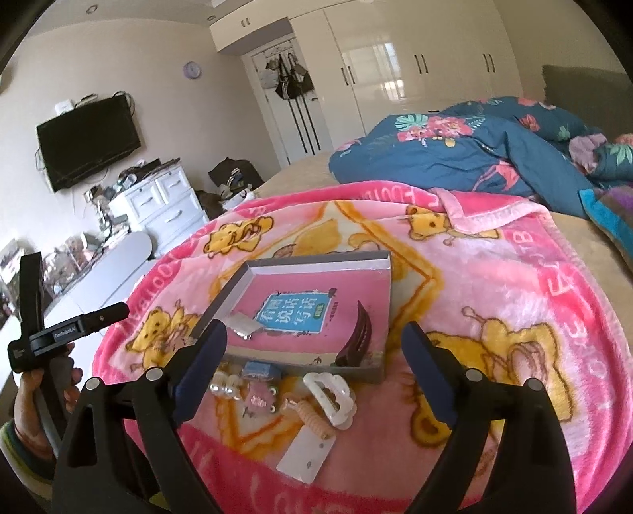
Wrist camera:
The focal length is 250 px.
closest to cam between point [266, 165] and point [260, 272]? point [260, 272]
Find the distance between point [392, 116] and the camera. 2.3 feet
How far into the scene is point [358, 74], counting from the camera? 6.7 feet
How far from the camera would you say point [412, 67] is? 6.0 feet
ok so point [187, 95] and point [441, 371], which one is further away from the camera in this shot point [187, 95]
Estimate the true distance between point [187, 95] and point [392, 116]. 7.4 feet
